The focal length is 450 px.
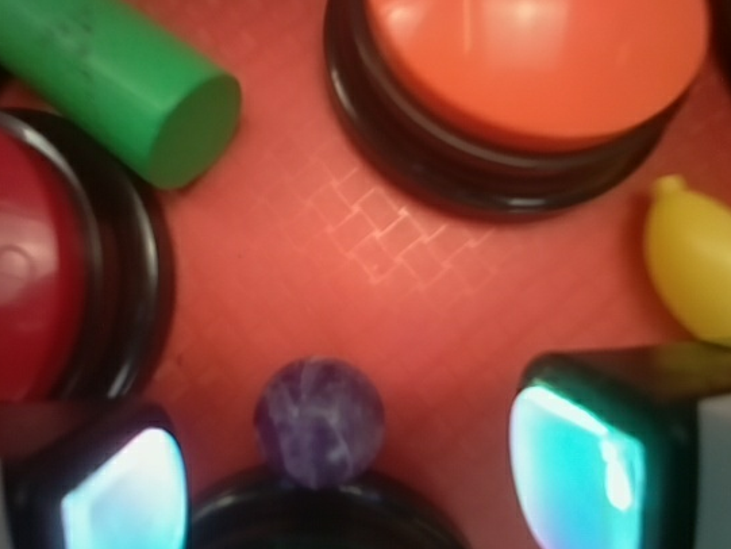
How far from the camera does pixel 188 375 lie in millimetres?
103

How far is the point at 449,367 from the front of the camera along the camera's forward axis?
4.15 inches

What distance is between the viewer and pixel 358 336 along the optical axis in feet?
0.34

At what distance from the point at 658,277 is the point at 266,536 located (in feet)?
0.33

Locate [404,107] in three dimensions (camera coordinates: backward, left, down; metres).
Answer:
(-0.085, -0.008, -0.032)

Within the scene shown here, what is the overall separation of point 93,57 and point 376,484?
10.5 centimetres

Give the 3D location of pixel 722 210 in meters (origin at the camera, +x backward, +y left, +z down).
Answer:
(-0.095, -0.080, -0.014)

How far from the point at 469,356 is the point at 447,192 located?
39mm

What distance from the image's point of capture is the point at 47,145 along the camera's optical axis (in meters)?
0.08

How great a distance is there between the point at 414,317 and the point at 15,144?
0.293 feet

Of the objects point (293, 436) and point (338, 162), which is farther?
point (338, 162)

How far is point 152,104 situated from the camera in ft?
0.27

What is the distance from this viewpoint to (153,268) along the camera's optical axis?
9.7cm

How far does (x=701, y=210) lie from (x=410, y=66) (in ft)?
0.24

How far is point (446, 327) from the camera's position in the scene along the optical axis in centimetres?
10.6

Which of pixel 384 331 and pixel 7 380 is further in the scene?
pixel 384 331

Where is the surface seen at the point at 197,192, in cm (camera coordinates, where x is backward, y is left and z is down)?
(-10.7, 4.1, -2.0)

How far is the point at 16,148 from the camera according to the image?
0.08 metres

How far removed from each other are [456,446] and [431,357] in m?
0.02

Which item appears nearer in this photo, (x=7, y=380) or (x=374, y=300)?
(x=7, y=380)

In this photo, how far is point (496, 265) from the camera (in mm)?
109
